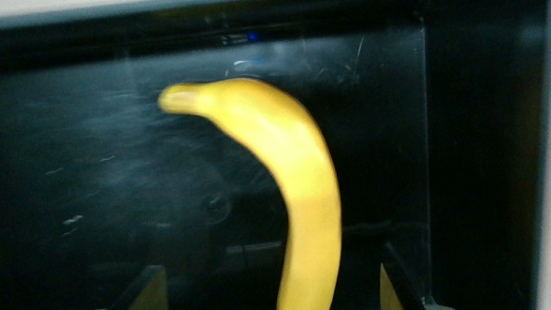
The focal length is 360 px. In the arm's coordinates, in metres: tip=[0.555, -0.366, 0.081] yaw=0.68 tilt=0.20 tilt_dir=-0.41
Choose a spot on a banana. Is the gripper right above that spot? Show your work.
Banana: at (296, 187)
Where the gripper would land: (271, 194)
Offset right in the picture ~ 0.014 m
Offset up in the picture ~ 0.020 m
Picture right, in the arm's axes = (cos(yaw), sin(yaw)) = (cos(0.68), sin(0.68)) = (0.778, 0.629)
Picture up, in the arm's axes = (-sin(yaw), cos(yaw)) = (-0.629, 0.778)
Move = offset right * picture right + offset up * picture up = 0.014 * (0.778, 0.629) + 0.020 * (-0.629, 0.778) = (-0.002, 0.024) m
Goal = tip + move = (0.555, -0.366) + (-0.002, 0.024) = (0.553, -0.342) m
Distance to move = sqrt((-0.002)**2 + 0.024**2) = 0.024 m
Lined up (within 0.02 m)? 0.024 >= 0.02, so no
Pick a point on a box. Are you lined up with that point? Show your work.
Box: at (483, 141)
Where the gripper would land: (271, 194)
Offset right in the picture ~ 0.112 m
Offset up in the picture ~ 0.047 m
Picture right, in the arm's axes = (cos(yaw), sin(yaw)) = (cos(0.68), sin(0.68)) = (0.778, 0.629)
Picture up, in the arm's axes = (-sin(yaw), cos(yaw)) = (-0.629, 0.778)
Move = offset right * picture right + offset up * picture up = 0.112 * (0.778, 0.629) + 0.047 * (-0.629, 0.778) = (0.058, 0.107) m
Goal = tip + move = (0.555, -0.366) + (0.058, 0.107) = (0.613, -0.259) m
Distance to move = sqrt(0.058**2 + 0.107**2) = 0.122 m
Lined up (within 0.02 m)? 0.122 >= 0.02, so no
